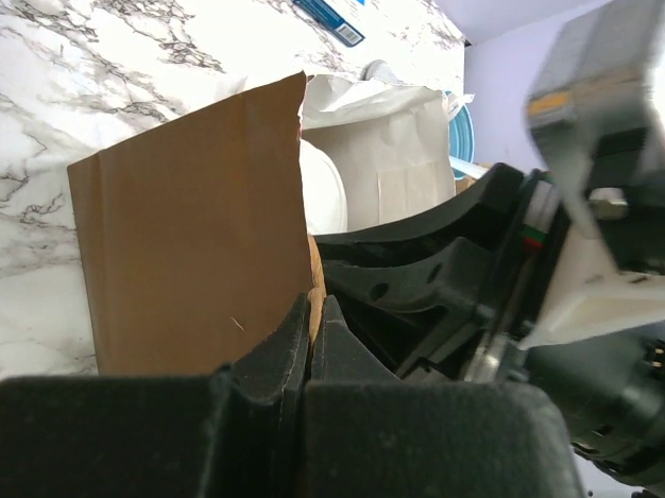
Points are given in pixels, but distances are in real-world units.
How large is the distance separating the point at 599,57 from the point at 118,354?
32.7 centimetres

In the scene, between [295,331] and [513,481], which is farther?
[295,331]

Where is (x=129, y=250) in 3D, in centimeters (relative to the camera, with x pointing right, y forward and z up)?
(-12.8, 26.0, -0.1)

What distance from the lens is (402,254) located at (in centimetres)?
17.0

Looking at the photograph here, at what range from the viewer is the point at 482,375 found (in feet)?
0.36

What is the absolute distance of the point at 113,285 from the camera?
288 mm

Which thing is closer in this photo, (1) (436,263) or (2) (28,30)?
(1) (436,263)

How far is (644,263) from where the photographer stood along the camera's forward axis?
79 mm

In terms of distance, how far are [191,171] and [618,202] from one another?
17.1 cm

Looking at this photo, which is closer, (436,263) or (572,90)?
(572,90)

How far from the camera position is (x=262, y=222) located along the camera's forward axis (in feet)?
0.53

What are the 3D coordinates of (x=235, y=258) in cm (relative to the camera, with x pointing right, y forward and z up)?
(-4.2, 18.0, -0.4)

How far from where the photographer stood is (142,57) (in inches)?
14.76

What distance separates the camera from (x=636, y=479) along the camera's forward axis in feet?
0.45

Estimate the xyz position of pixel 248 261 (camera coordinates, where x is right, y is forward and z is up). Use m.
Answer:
(-0.035, 0.174, -0.005)

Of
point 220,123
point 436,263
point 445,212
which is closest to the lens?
point 436,263

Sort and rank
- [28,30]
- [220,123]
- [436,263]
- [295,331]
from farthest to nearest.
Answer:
[28,30]
[220,123]
[436,263]
[295,331]

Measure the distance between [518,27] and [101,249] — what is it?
90.0cm

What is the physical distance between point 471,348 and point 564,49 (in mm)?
82

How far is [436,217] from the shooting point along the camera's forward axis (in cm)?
15.5

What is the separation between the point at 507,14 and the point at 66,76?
2.651ft

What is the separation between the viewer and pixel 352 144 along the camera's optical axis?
27.0 cm

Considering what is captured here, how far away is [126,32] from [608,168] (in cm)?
41.2
